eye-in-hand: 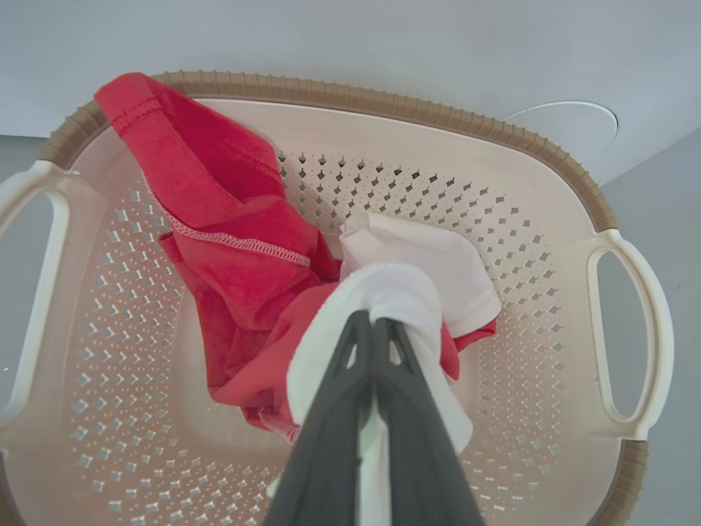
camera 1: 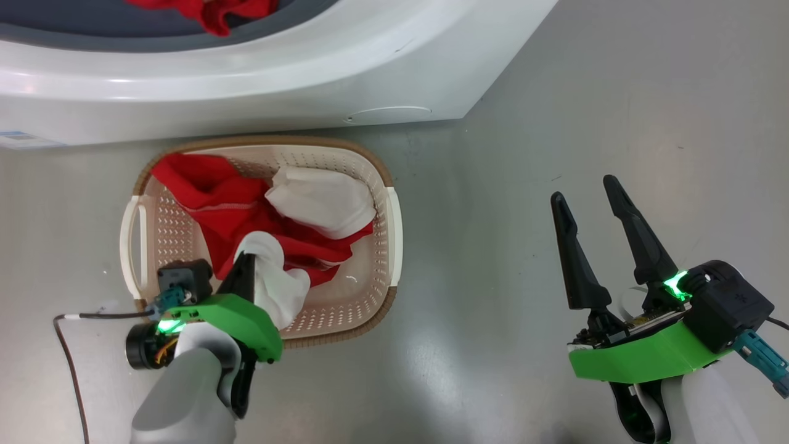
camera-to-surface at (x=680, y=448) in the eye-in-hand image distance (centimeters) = 28.6
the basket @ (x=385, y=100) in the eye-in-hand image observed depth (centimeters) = 17.1
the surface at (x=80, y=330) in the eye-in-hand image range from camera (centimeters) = 17.1
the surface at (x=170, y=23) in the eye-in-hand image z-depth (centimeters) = 16.0
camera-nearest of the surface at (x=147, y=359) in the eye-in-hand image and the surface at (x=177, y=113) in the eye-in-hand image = surface at (x=177, y=113) in the eye-in-hand image
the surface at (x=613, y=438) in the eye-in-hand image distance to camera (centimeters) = 15.8
